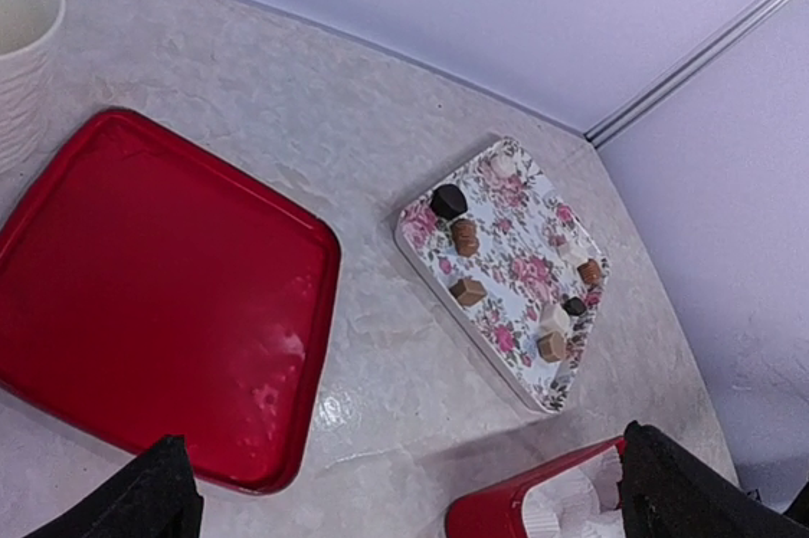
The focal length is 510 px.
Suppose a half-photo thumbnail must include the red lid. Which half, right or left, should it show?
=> left
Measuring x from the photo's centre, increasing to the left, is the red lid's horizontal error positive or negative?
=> positive
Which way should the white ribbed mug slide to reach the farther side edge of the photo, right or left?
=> right
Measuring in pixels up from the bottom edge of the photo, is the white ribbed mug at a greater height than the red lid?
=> yes
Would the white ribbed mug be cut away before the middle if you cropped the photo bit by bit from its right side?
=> no
